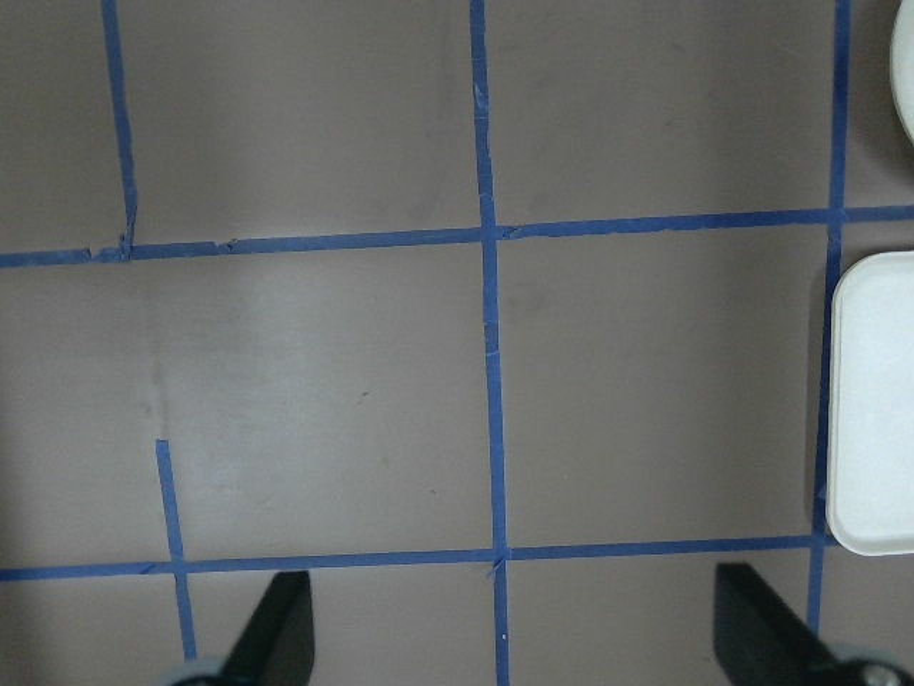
Operator: On which side, left or right, of the fingers is the white tray @ (871, 428)?
[1] right
[2] left
Robot: 1
Operator: Depth of the white tray @ (871, 428) from the viewer?
[1] 17 cm
[2] 48 cm
[3] 29 cm
Robot: 2
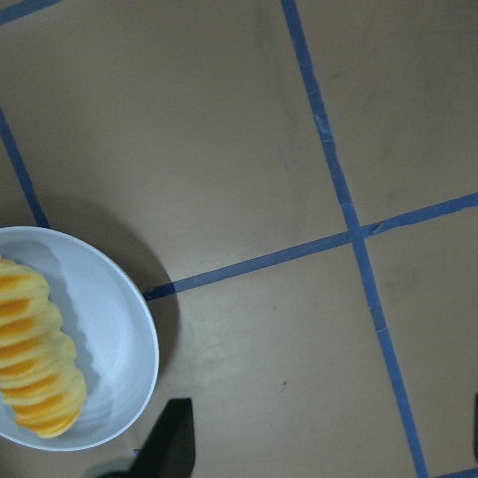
Operator: On which side, left or right, of the fingers is the bread @ (41, 383)?
[1] right
[2] left
Robot: 2
Operator: Depth of the bread @ (41, 383) from the viewer?
[1] 20 cm
[2] 37 cm
Robot: 2
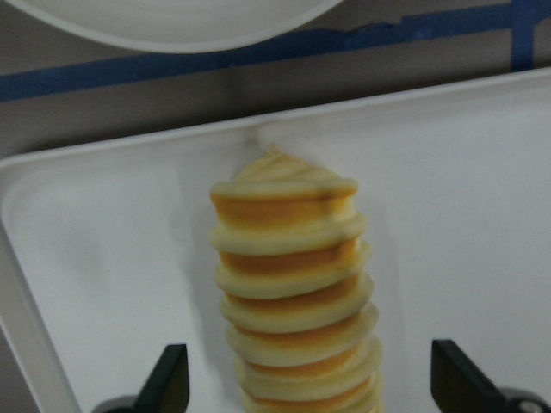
Operator: On which side, left or right, of the fingers is the white tray @ (108, 260)?
[1] right
[2] left
Robot: 2
Operator: Depth of the white tray @ (108, 260) from the viewer?
[1] 2 cm
[2] 9 cm
[3] 19 cm
[4] 4 cm
Robot: 3
